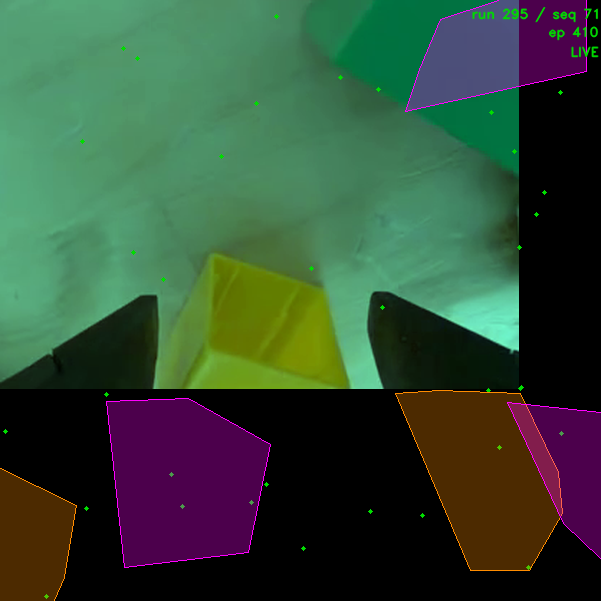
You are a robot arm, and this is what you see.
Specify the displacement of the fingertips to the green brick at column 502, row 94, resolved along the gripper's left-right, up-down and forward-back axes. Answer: Right by 0.9in, up by 2.0in and back by 1.6in.
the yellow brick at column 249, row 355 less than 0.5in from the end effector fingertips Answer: No.
